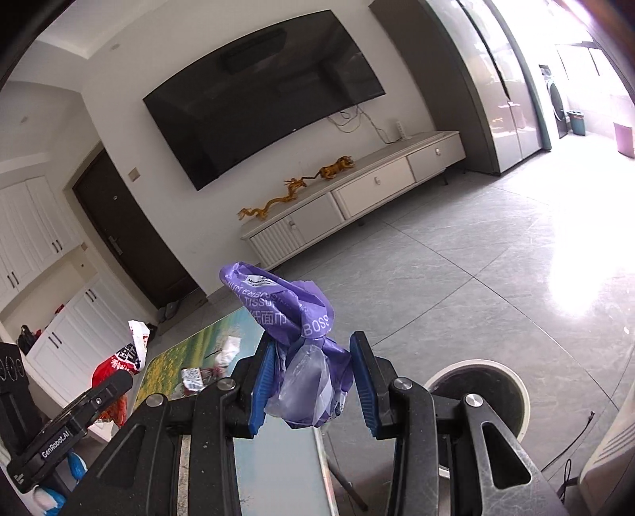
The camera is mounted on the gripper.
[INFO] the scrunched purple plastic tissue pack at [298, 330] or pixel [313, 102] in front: scrunched purple plastic tissue pack at [298, 330]
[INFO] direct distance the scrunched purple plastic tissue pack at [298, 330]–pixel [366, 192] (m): 1.58
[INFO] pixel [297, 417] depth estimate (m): 0.09
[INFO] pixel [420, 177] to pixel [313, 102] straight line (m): 0.94
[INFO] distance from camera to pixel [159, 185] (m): 1.46
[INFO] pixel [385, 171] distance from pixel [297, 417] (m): 1.67
